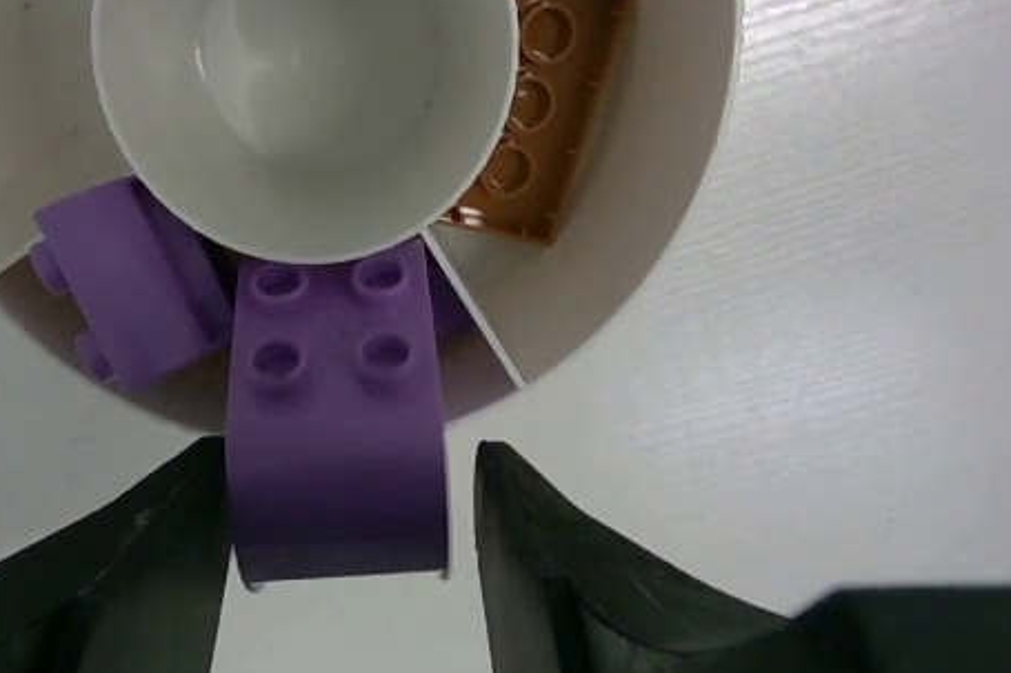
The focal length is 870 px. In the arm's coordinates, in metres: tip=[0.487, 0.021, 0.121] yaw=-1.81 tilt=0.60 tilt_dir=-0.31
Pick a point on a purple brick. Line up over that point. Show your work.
Purple brick: pixel (336, 416)
Where the gripper would land: (351, 456)
Offset right in the image ≈ -0.002 m
Offset up in the image ≈ 0.014 m
Image right, in the arm's axes = (cos(yaw), sin(yaw)) = (cos(-1.81), sin(-1.81)) = (-0.237, -0.972)
Image up, in the arm's axes = (-sin(yaw), cos(yaw)) = (0.972, -0.237)
Move = offset right * image right + offset up * image up = -0.002 * (-0.237, -0.972) + 0.014 * (0.972, -0.237) = (0.014, -0.001) m
Target = tip + move = (0.487, 0.021) + (0.014, -0.001) = (0.501, 0.020) m
Length of the move = sqrt(0.014^2 + (-0.001)^2) = 0.014 m
Lined up already (within 0.02 m)? 0.014 < 0.02, so yes
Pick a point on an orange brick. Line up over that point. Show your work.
Orange brick: pixel (554, 94)
Where the gripper would land: (351, 456)
Offset right in the image ≈ 0.046 m
Offset up in the image ≈ 0.061 m
Image right, in the arm's axes = (cos(yaw), sin(yaw)) = (cos(-1.81), sin(-1.81)) = (-0.237, -0.972)
Image up, in the arm's axes = (-sin(yaw), cos(yaw)) = (0.972, -0.237)
Move = offset right * image right + offset up * image up = 0.046 * (-0.237, -0.972) + 0.061 * (0.972, -0.237) = (0.048, -0.059) m
Target = tip + move = (0.487, 0.021) + (0.048, -0.059) = (0.535, -0.038) m
Length of the move = sqrt(0.048^2 + (-0.059)^2) = 0.076 m
Lined up already (within 0.02 m)? 0.076 >= 0.02, so no
